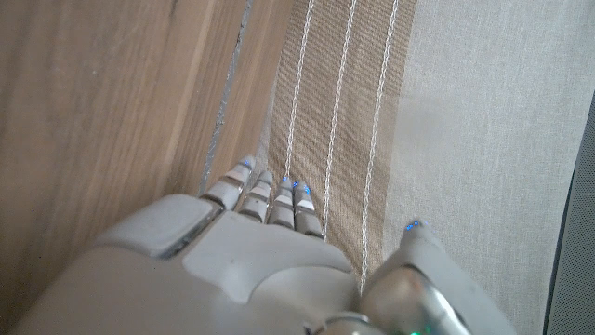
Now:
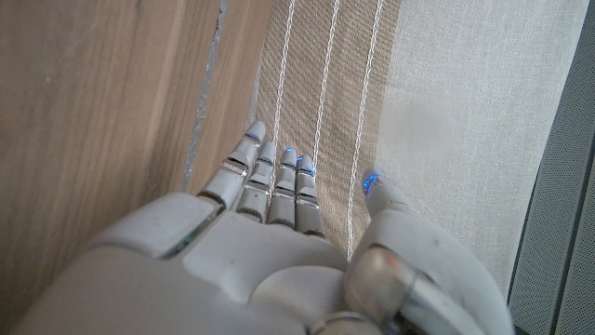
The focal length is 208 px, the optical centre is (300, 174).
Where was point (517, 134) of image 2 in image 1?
[543, 145]
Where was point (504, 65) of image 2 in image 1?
[524, 75]
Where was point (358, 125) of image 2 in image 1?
[372, 135]
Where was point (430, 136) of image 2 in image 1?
[448, 147]
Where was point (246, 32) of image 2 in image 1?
[264, 47]
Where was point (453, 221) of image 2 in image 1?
[476, 236]
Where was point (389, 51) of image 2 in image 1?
[402, 64]
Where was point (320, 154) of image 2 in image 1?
[335, 162]
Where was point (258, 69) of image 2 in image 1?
[275, 83]
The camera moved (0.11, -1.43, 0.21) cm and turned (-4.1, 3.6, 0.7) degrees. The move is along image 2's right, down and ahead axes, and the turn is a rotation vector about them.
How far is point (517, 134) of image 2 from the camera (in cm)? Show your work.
Match in image 1: (543, 145)
Lens distortion: small
Without the rotation = (543, 145) rotated by (4.1, -3.6, -0.7) degrees = (516, 129)
Disparity in y = 129 - 134 = -5 px, too small to triangulate
Estimated depth: about 54.4 cm
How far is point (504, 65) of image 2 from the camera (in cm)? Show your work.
Match in image 1: (524, 75)
Lens distortion: small, but non-square pixels can throw off triangulation
Estimated depth: about 53.1 cm
